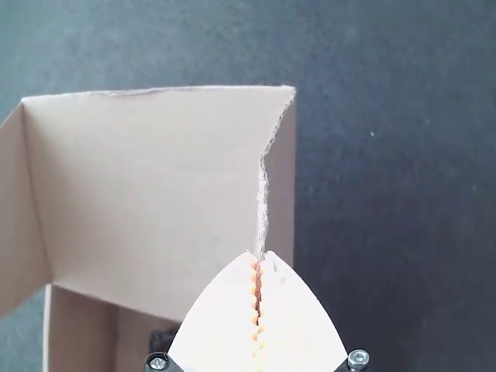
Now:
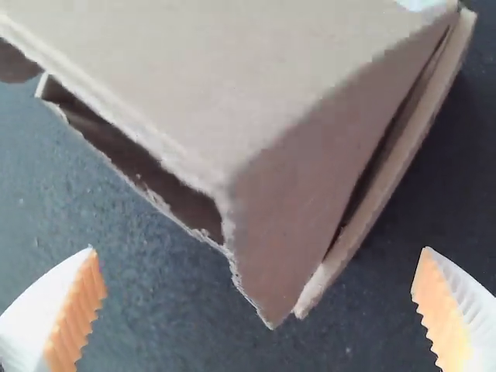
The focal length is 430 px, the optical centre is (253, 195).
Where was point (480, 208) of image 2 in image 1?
out of view
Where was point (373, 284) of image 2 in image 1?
out of view
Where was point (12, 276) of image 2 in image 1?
out of view
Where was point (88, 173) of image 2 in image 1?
out of view
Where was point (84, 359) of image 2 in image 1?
out of view
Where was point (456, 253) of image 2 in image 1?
out of view
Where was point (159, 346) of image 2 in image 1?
out of view
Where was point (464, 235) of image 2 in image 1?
out of view
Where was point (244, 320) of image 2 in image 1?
out of view
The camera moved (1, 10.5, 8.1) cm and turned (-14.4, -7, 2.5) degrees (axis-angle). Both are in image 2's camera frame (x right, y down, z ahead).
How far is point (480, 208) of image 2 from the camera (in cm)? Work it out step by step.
In image 1: out of view, so can't triangulate
Estimated depth: about 19.9 cm
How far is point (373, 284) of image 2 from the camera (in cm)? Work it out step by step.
In image 1: out of view, so can't triangulate
Estimated depth: about 22.6 cm
